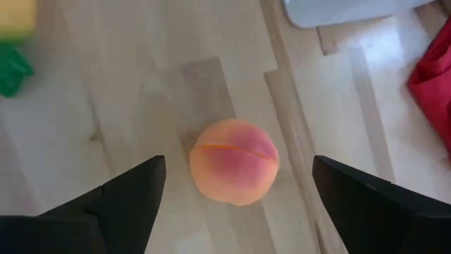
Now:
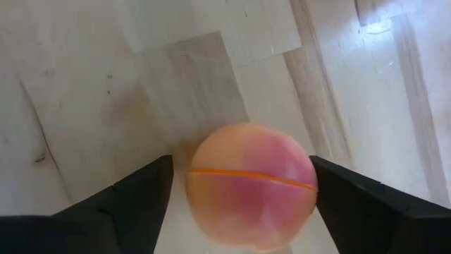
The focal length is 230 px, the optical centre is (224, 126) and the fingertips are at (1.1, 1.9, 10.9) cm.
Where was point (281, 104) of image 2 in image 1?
[261, 108]
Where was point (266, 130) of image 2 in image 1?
[246, 124]
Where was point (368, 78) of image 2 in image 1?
[330, 94]
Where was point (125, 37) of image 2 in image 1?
[154, 60]
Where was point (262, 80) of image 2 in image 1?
[247, 91]
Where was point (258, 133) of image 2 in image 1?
[241, 125]
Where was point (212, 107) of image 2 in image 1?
[210, 108]
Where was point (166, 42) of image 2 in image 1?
[181, 63]
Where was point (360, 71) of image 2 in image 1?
[323, 88]
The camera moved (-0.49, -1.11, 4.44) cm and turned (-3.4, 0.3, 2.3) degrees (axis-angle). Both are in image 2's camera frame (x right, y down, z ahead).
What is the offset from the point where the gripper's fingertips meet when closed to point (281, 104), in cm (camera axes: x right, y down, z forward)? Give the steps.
Same point in image 1: (261, 108)
Lens distortion: small
Without the rotation = (261, 108) rotated by (3.4, -0.3, -2.3) degrees = (259, 93)
Shift in x = 259 − 281 = -22 px
Pixels from centre = 259 − 224 = 35 px
Depth = (focal length × move right − pixels from centre × move ahead) / shift = (230 × (-0.49) − 35 × 4.44) / (-22) = (-112.7 − 155.4) / (-22) = -268.1 / (-22) = 12.2 cm
Right of the camera = (x − centre x) × depth / focal length = (281 − 224) × 12.2 / 230 = 3.0 cm
Down from the camera = (y − centre y) × depth / focal length = (104 − 126) × 12.2 / 230 = -1.2 cm
Offset = (right, down, depth) − fingertips = (3.0, -1.2, 12.2) − (1.1, 1.9, 10.9) = (1.9, -3.1, 1.3) cm
If I closed now, would that point be between the fingertips? no
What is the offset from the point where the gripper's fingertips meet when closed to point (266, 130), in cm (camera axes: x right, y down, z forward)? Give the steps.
Same point in image 1: (246, 124)
Lens distortion: small
Without the rotation = (246, 124) rotated by (3.4, -0.3, -2.3) degrees = (244, 109)
Shift in x = 244 − 266 = -22 px
Pixels from centre = 244 − 224 = 20 px
Depth = (focal length × move right − pixels from centre × move ahead) / shift = (230 × (-0.49) − 20 × 4.44) / (-22) = (-112.7 − 88.8) / (-22) = -201.5 / (-22) = 9.2 cm
Right of the camera = (x − centre x) × depth / focal length = (266 − 224) × 9.2 / 230 = 1.7 cm
Down from the camera = (y − centre y) × depth / focal length = (130 − 126) × 9.2 / 230 = 0.2 cm
Offset = (right, down, depth) − fingertips = (1.7, 0.2, 9.2) − (1.1, 1.9, 10.9) = (0.6, -1.7, -1.7) cm
If I closed now, would that point be between the fingertips? no
